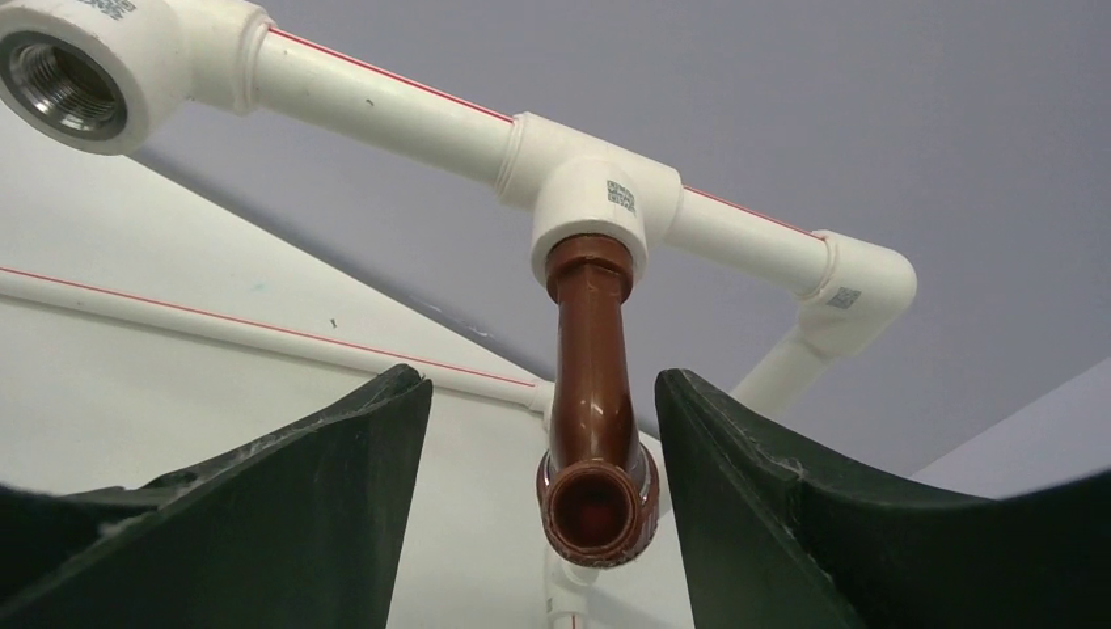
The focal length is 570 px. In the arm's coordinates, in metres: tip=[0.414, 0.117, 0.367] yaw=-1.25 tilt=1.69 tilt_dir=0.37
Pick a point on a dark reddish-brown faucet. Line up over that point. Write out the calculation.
Dark reddish-brown faucet: pixel (591, 381)
Going straight down, the gripper lands at: (541, 381)
Offset right in the image ≈ 0.010 m
Offset up in the image ≈ -0.004 m
Image right, in the arm's axes = (cos(yaw), sin(yaw)) = (cos(-1.25), sin(-1.25)) = (0.315, -0.949)
Image up, in the arm's axes = (-sin(yaw), cos(yaw)) = (0.949, 0.315)
Move = offset right × image right + offset up × image up = 0.010 × (0.315, -0.949) + (-0.004) × (0.949, 0.315) = (-0.001, -0.011) m
Goal = tip + move = (0.414, 0.117) + (-0.001, -0.011) = (0.413, 0.106) m
Length of the move = √((-0.001)² + (-0.011)²) = 0.011 m
Lined up to begin with (within 0.02 m)? 0.011 < 0.02, so yes
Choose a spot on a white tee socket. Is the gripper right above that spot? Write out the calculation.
White tee socket: pixel (607, 210)
Going straight down, the gripper lands at: (541, 381)
Offset right in the image ≈ 0.010 m
Offset up in the image ≈ 0.050 m
Image right, in the arm's axes = (cos(yaw), sin(yaw)) = (cos(-1.25), sin(-1.25)) = (0.315, -0.949)
Image up, in the arm's axes = (-sin(yaw), cos(yaw)) = (0.949, 0.315)
Move = offset right × image right + offset up × image up = 0.010 × (0.315, -0.949) + 0.050 × (0.949, 0.315) = (0.051, 0.006) m
Goal = tip + move = (0.414, 0.117) + (0.051, 0.006) = (0.465, 0.123) m
Length of the move = √(0.051² + 0.006²) = 0.051 m
Lined up (within 0.02 m)? 0.051 ≥ 0.02, so no
